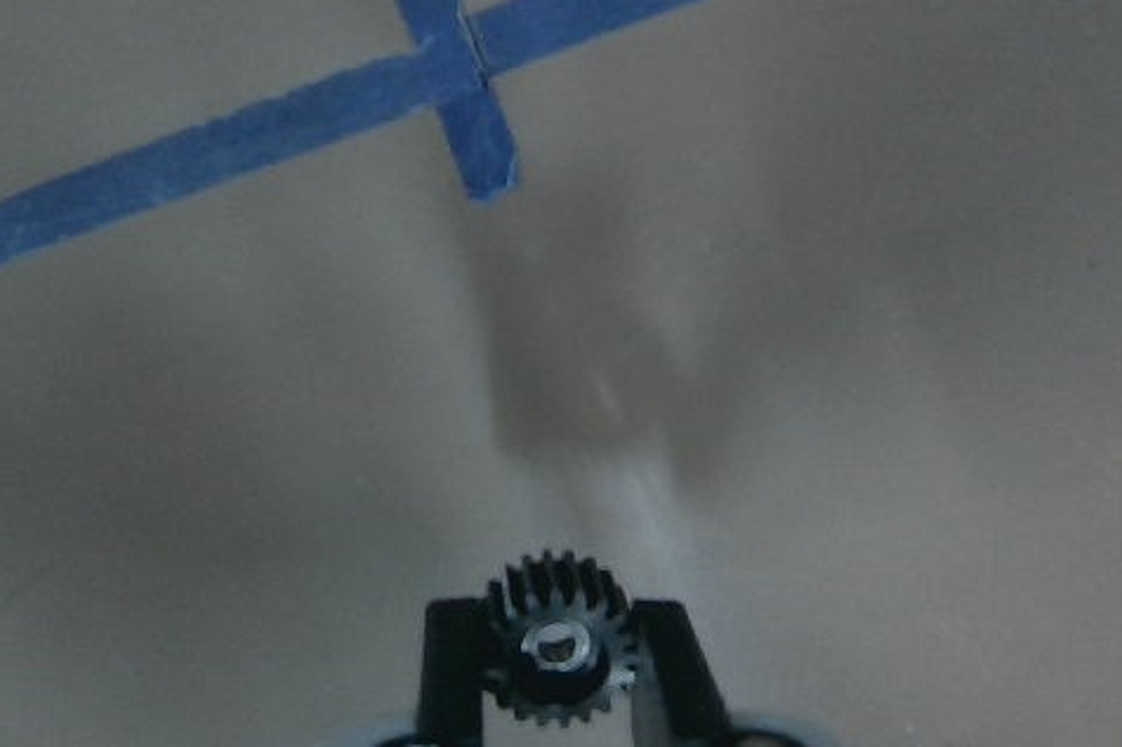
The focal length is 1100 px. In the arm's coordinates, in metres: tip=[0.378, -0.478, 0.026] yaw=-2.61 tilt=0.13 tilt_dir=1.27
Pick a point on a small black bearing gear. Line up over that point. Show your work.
Small black bearing gear: at (559, 616)
Spot straight below the gripper: (554, 670)
Offset right in the image ≈ 0.000 m
Offset up in the image ≈ 0.010 m
Image right, in the arm's axes = (cos(yaw), sin(yaw)) = (cos(-2.61), sin(-2.61)) = (-0.862, -0.507)
Image up, in the arm's axes = (-sin(yaw), cos(yaw)) = (0.507, -0.862)
Move = offset right × image right + offset up × image up = 0.000 × (-0.862, -0.507) + 0.010 × (0.507, -0.862) = (0.005, -0.009) m
Goal = tip + move = (0.378, -0.478) + (0.005, -0.009) = (0.383, -0.487) m
Length of the move = √(0.005² + (-0.009)²) = 0.010 m
Lined up already (within 0.02 m)? 0.010 < 0.02, so yes
